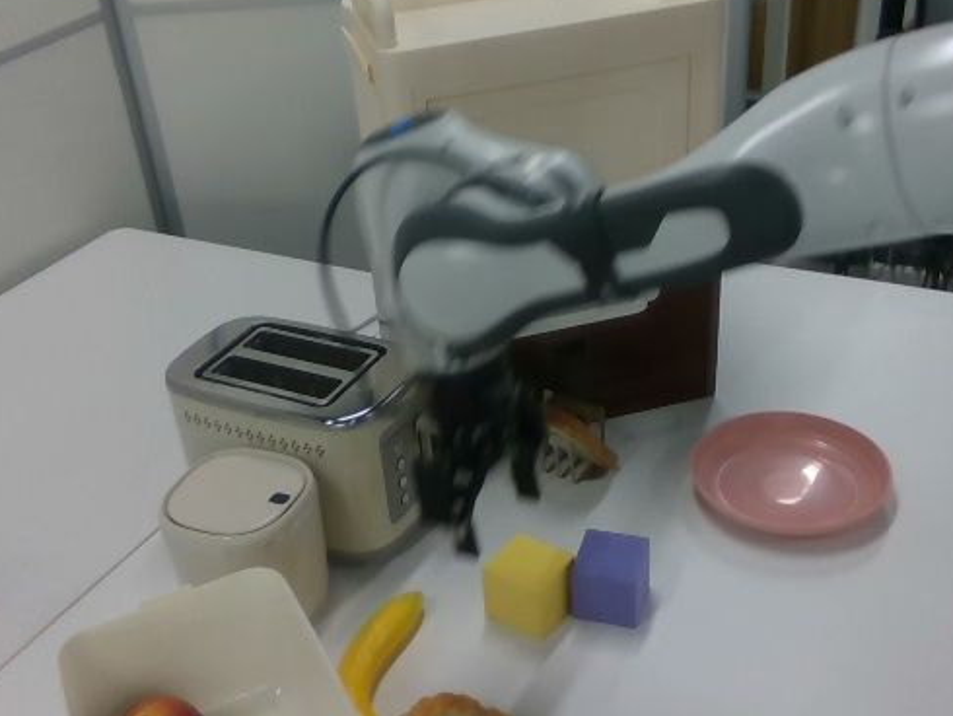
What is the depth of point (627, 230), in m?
0.663
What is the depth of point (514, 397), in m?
0.913
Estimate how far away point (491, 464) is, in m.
0.942
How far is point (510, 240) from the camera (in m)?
0.696
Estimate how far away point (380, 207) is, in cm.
82.6
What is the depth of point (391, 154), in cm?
80.5
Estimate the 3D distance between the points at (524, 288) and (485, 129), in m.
0.161
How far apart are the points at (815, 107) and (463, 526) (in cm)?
43.5
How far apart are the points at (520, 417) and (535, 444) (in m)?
0.026
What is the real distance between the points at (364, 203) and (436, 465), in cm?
20.2
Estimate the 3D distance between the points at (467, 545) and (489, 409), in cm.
11.7
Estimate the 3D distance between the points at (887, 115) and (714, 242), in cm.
10.8
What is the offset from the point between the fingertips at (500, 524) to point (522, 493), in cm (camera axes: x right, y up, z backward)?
1.9, 2.3, -3.1
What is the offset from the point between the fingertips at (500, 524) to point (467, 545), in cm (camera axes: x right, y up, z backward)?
-2.8, -1.1, 4.6
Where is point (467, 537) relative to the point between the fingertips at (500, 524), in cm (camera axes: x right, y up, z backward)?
-2.8, -0.5, 4.7
